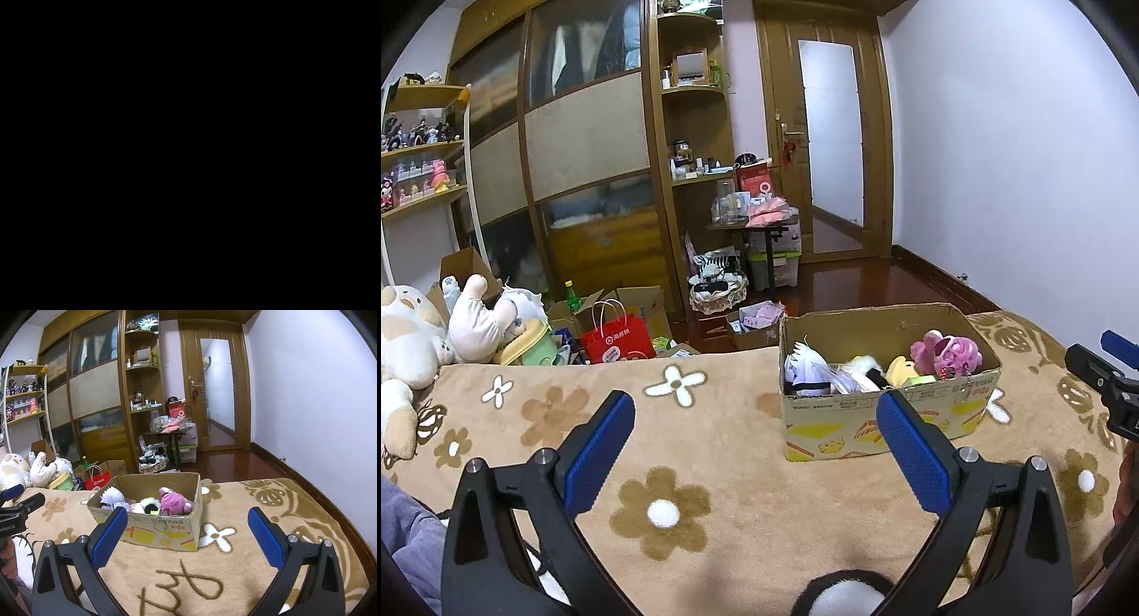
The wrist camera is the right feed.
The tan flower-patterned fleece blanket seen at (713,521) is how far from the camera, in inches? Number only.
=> 9.1
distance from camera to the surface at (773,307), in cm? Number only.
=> 125.4
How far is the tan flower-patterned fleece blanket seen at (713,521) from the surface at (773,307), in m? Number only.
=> 1.053
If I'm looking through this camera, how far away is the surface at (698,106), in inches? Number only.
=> 47.0
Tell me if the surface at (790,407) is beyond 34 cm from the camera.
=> No
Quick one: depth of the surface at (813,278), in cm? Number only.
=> 186.4
